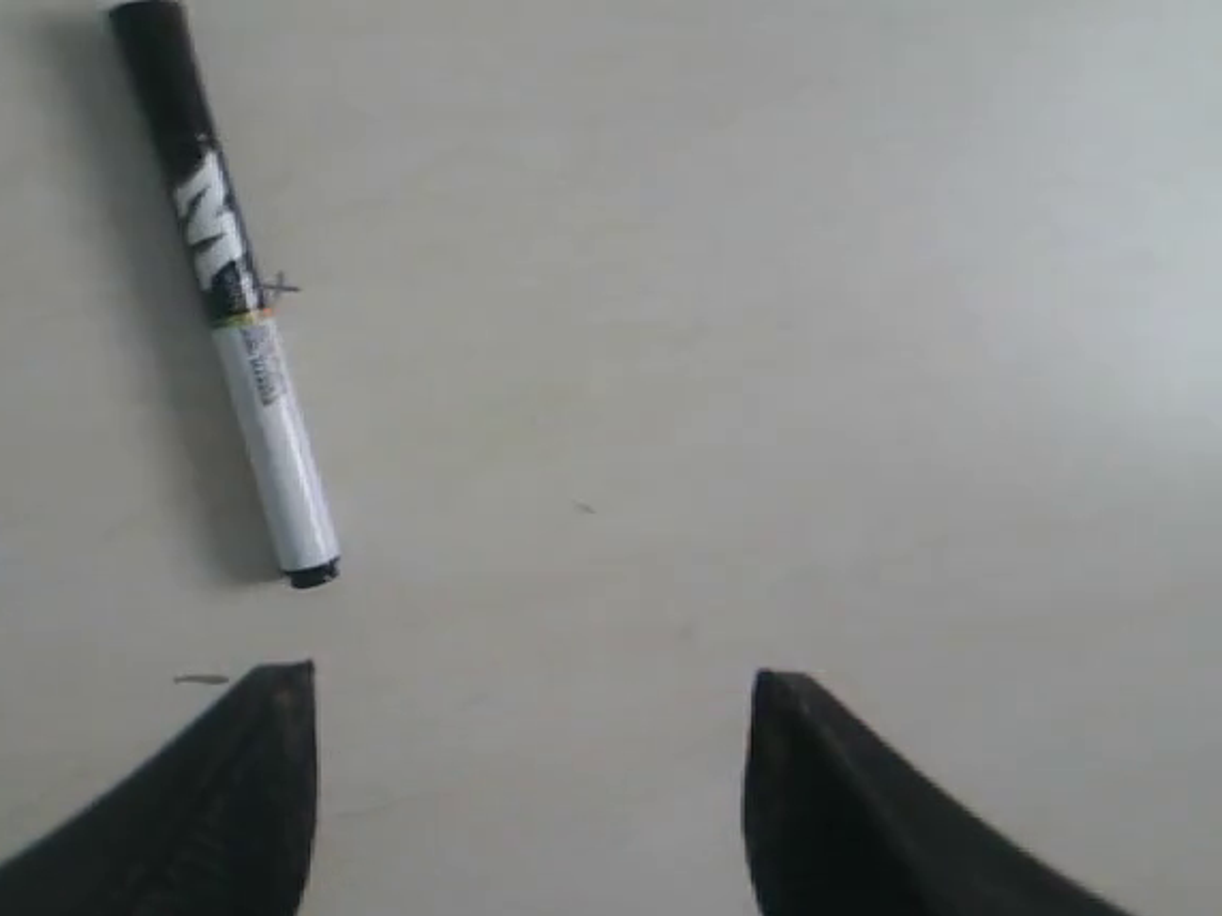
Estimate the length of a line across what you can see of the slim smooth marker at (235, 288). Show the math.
True span: about 1.4 cm
Edges: (203, 299), (262, 280)
Apparent span = sqrt((262 - 203)^2 + (299 - 280)^2) = 62 px
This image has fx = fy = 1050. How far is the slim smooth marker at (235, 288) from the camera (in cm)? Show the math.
Distance from the camera = focal length * true span / apparent span = 1050 * 1.4 / 62 = 23.7 cm
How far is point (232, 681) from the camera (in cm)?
28.1
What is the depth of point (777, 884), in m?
0.108
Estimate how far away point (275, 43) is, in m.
0.264
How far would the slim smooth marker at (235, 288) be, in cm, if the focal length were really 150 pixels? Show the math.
Distance from the camera = focal length * true span / apparent span = 150 * 1.4 / 62 = 3.4 cm
